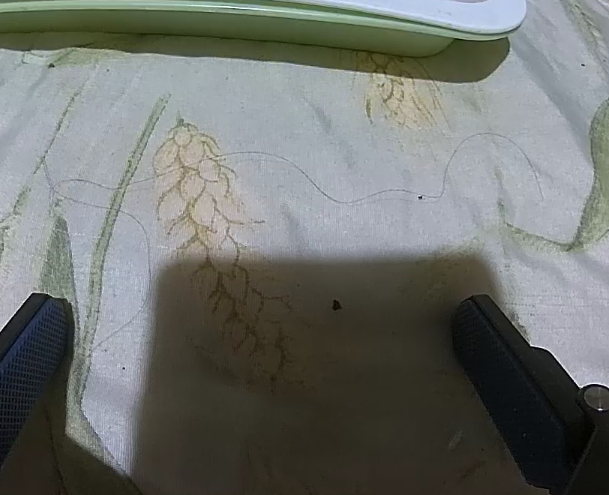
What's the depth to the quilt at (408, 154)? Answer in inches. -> 5.5 in
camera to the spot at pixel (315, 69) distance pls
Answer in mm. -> 152 mm
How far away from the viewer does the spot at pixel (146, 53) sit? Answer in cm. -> 14.7 cm
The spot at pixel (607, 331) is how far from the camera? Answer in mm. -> 116 mm
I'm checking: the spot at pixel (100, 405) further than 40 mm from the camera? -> yes
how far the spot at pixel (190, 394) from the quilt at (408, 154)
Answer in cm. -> 9.3 cm
